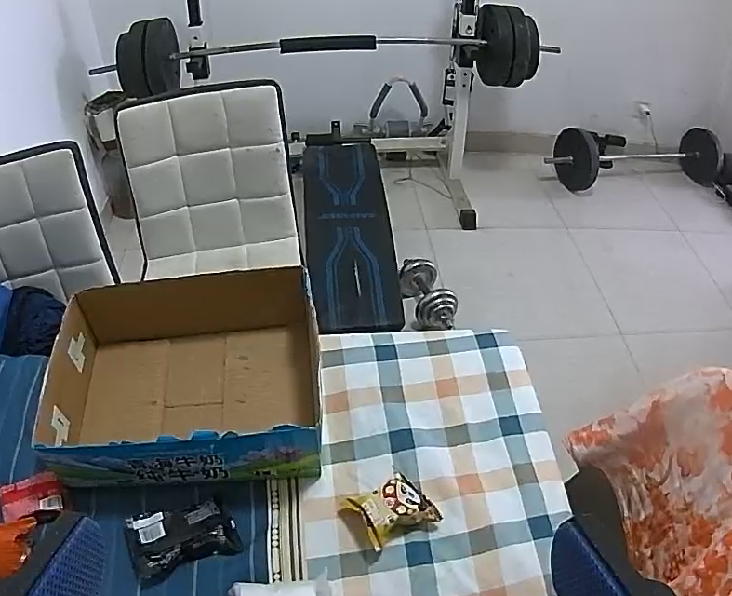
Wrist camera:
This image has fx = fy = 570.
Give the pixel coordinates of the checked cloth. If something is missing from the image, reply 'none'.
=> (443, 432)
Find an empty cardboard box and give the pixel. If something is missing from the image, reply 'none'.
=> (181, 367)
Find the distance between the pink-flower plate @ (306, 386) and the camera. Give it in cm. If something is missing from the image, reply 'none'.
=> none
From where this photo was taken, how far away is the surface at (192, 574)? Give it in cm.
=> 56.4 cm
Taking 110 cm as the threshold, is the black packet beyond it from the camera? (Y/N)
If something is missing from the image, reply 'none'.
=> N
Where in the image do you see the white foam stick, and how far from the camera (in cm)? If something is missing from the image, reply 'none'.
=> none
